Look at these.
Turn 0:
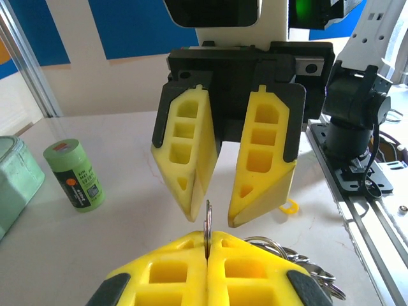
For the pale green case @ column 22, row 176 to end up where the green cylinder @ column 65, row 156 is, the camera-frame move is 0.115 meters to the right, 0.035 meters up and 0.074 meters back.
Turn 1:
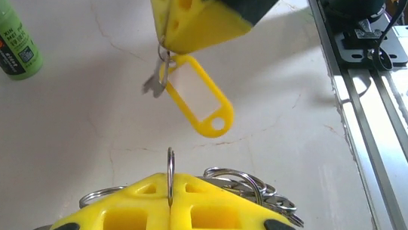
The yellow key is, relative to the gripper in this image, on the right.
